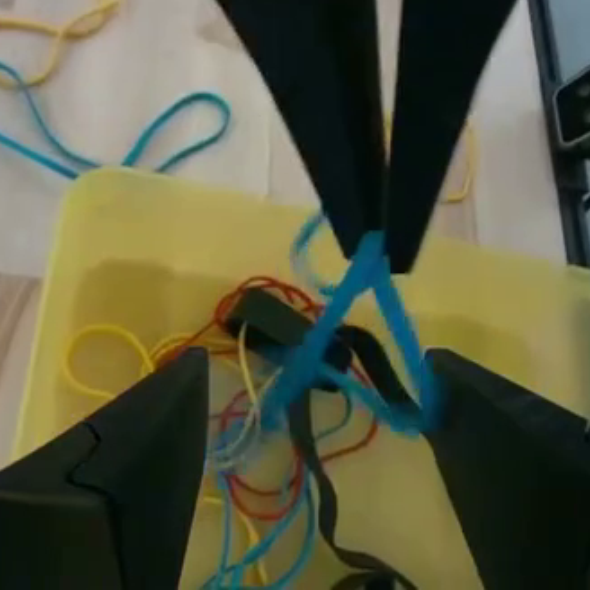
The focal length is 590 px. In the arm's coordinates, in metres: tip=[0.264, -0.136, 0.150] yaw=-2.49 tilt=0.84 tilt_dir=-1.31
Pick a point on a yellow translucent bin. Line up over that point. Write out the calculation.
Yellow translucent bin: pixel (162, 241)
Spot straight below the gripper: (153, 454)
Error right in the picture ≈ -0.004 m
Error up in the picture ≈ 0.091 m
Picture right, in the arm's axes = (cos(yaw), sin(yaw)) = (cos(-2.49), sin(-2.49)) = (-0.795, -0.606)
Picture up, in the arm's axes = (-sin(yaw), cos(yaw)) = (0.606, -0.795)
Move = error right × picture right + error up × picture up = -0.004 × (-0.795, -0.606) + 0.091 × (0.606, -0.795) = (0.058, -0.070) m
Goal = tip + move = (0.264, -0.136) + (0.058, -0.070) = (0.322, -0.206) m
Length of the move = √(0.058² + (-0.070)²) = 0.091 m
Lined up before the move (within 0.02 m)? 0.091 ≥ 0.02, so no
